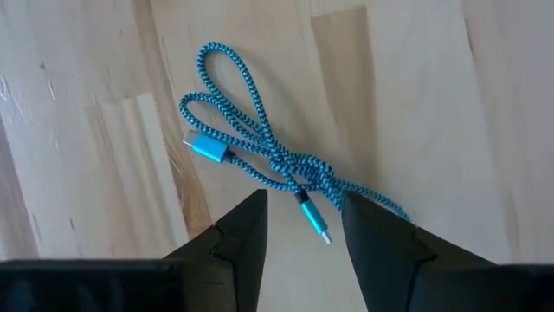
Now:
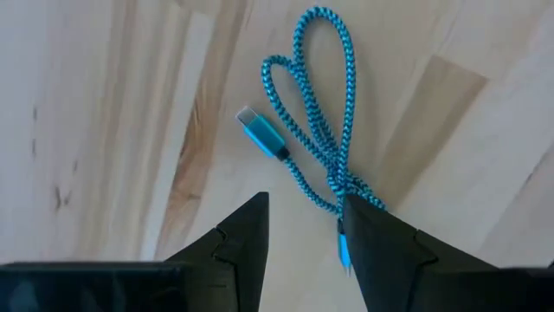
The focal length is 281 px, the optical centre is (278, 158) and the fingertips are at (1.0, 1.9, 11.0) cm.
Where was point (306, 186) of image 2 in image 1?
[260, 176]
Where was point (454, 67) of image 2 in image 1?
[332, 16]
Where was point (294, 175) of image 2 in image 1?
[245, 170]
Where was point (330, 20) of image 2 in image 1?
[216, 49]
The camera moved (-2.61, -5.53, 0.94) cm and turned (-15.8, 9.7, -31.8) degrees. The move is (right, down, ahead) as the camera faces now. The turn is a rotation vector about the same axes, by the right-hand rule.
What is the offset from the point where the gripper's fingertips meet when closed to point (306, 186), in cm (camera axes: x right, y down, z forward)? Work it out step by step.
Same point in image 1: (260, 176)
Lens distortion: small
Corrected for the turn = (260, 176) rotated by (15.8, -9.7, 31.8) degrees = (227, 74)
Shift in y = 74 - 186 = -112 px
Pixels from centre = 74 - 158 = -84 px
Depth = (focal length × move down - pixels from centre × move ahead) / shift = (281 × (-5.53) - (-84) × 0.94) / (-112) = (-1553.93 - (-78.96)) / (-112) = -1474.97 / (-112) = 13.2 cm
Right of the camera = (x - centre x) × depth / focal length = (306 - 278) × 13.2 / 281 = 1.3 cm
Down from the camera = (y - centre y) × depth / focal length = (186 - 158) × 13.2 / 281 = 1.3 cm
Offset = (right, down, depth) - fingertips = (1.3, 1.3, 13.2) - (1.0, 1.9, 11.0) = (0.3, -0.6, 2.2) cm
Between the fingers? no
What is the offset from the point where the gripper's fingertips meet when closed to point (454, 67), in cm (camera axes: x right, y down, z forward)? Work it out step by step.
Same point in image 1: (332, 16)
Lens distortion: small
Corrected for the turn = (332, 16) rotated by (15.8, -9.7, 31.8) degrees = (389, -38)
Shift in y = -38 - 67 = -105 px
Pixels from centre = -38 - 158 = -196 px
Depth = (focal length × move down - pixels from centre × move ahead) / shift = (281 × (-5.53) - (-196) × 0.94) / (-105) = (-1553.93 - (-184.24)) / (-105) = -1369.69 / (-105) = 13.0 cm
Right of the camera = (x - centre x) × depth / focal length = (454 - 278) × 13.0 / 281 = 8.1 cm
Down from the camera = (y - centre y) × depth / focal length = (67 - 158) × 13.0 / 281 = -4.2 cm
Offset = (right, down, depth) - fingertips = (8.1, -4.2, 13.0) - (1.0, 1.9, 11.0) = (7.1, -6.1, 2.0) cm
Between the fingers? no
